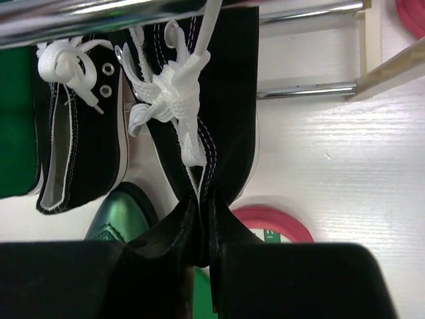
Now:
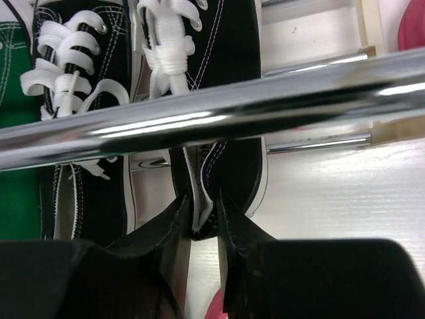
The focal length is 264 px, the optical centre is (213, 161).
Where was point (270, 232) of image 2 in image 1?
[255, 177]
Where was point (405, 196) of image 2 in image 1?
[382, 147]
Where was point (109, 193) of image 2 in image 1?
[103, 127]
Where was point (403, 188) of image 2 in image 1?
[381, 139]
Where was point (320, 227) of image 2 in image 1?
[302, 174]
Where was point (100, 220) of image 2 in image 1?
[94, 150]
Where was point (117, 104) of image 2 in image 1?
hidden
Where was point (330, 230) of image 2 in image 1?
[310, 177]
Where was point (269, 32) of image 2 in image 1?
out of view
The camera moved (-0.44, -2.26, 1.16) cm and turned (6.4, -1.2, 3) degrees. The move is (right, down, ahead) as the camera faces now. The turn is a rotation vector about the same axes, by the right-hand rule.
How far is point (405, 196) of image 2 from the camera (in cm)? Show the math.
Match in image 1: (382, 147)
Lens distortion: small
Corrected for the turn = (382, 147) rotated by (-6.4, 1.2, -3) degrees = (389, 167)
Parallax in y = 167 - 196 = -29 px
Pixels from centre = 167 - 161 = 6 px
Depth = (focal length * move down - pixels from centre * move ahead) / parallax = (264 * (-2.26) - 6 * 1.16) / (-29) = (-596.64 - 6.96) / (-29) = -603.6 / (-29) = 20.8 cm
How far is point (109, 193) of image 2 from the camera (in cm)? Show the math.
Match in image 1: (103, 127)
Lens distortion: small
Corrected for the turn = (103, 127) rotated by (-6.4, 1.2, -3) degrees = (109, 162)
Parallax in y = 162 - 193 = -31 px
Pixels from centre = 162 - 161 = 1 px
Depth = (focal length * move down - pixels from centre * move ahead) / parallax = (264 * (-2.26) - 1 * 1.16) / (-31) = (-596.64 - 1.16) / (-31) = -597.8 / (-31) = 19.3 cm
